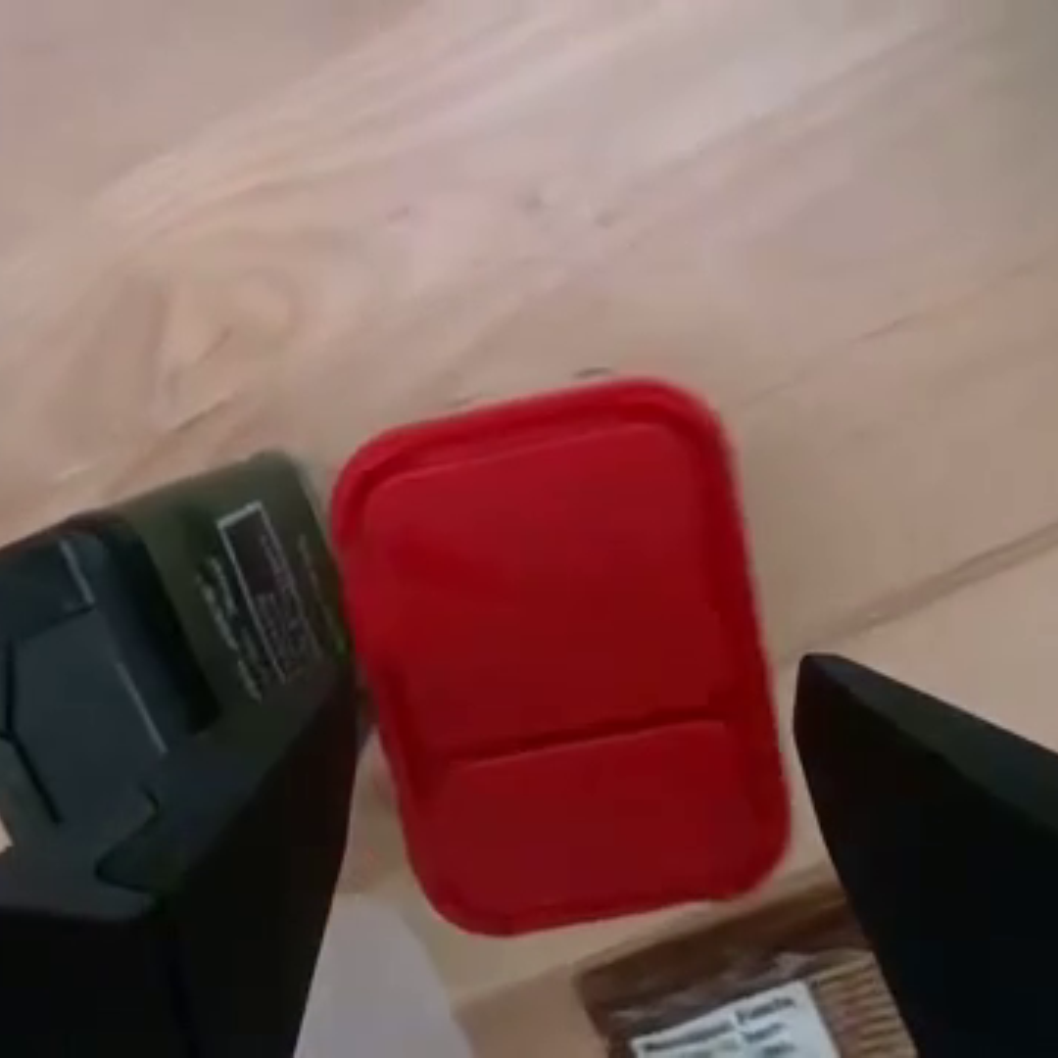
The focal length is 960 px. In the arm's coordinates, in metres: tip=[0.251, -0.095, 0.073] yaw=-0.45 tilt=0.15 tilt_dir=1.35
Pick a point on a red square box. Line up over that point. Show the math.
Red square box: pixel (556, 636)
Where the gripper would land: (567, 695)
Gap right in the image: about -0.001 m
Gap up in the image: about 0.007 m
Image right, in the arm's axes = (cos(yaw), sin(yaw)) = (cos(-0.45), sin(-0.45)) = (0.900, -0.435)
Image up, in the arm's axes = (-sin(yaw), cos(yaw)) = (0.435, 0.900)
Move = gap right * image right + gap up * image up = -0.001 * (0.900, -0.435) + 0.007 * (0.435, 0.900) = (0.002, 0.007) m
New position = tip + move = (0.251, -0.095) + (0.002, 0.007) = (0.253, -0.088) m
Length of the move = sqrt(0.002^2 + 0.007^2) = 0.007 m
Already lined up (within 0.02 m)? 0.007 < 0.02, so yes
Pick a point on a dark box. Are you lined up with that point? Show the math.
Dark box: pixel (121, 636)
Where the gripper would land: (567, 695)
Gap right in the image: about -0.054 m
Gap up in the image: about 0.005 m
Image right, in the arm's axes = (cos(yaw), sin(yaw)) = (cos(-0.45), sin(-0.45)) = (0.900, -0.435)
Image up, in the arm's axes = (-sin(yaw), cos(yaw)) = (0.435, 0.900)
Move = gap right * image right + gap up * image up = -0.054 * (0.900, -0.435) + 0.005 * (0.435, 0.900) = (-0.046, 0.028) m
New position = tip + move = (0.251, -0.095) + (-0.046, 0.028) = (0.205, -0.067) m
Length of the move = sqrt((-0.046)^2 + 0.028^2) = 0.054 m
Lined up (within 0.02 m)? 0.054 >= 0.02, so no
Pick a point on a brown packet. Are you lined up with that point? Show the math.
Brown packet: pixel (727, 997)
Where the gripper would land: (567, 695)
Gap right in the image: about 0.040 m
Gap up in the image: about -0.098 m
Image right, in the arm's axes = (cos(yaw), sin(yaw)) = (cos(-0.45), sin(-0.45)) = (0.900, -0.435)
Image up, in the arm's axes = (-sin(yaw), cos(yaw)) = (0.435, 0.900)
Move = gap right * image right + gap up * image up = 0.040 * (0.900, -0.435) + (-0.098) * (0.435, 0.900) = (-0.007, -0.106) m
New position = tip + move = (0.251, -0.095) + (-0.007, -0.106) = (0.244, -0.201) m
Length of the move = sqrt((-0.007)^2 + (-0.106)^2) = 0.106 m
Lined up (within 0.02 m)? 0.106 >= 0.02, so no
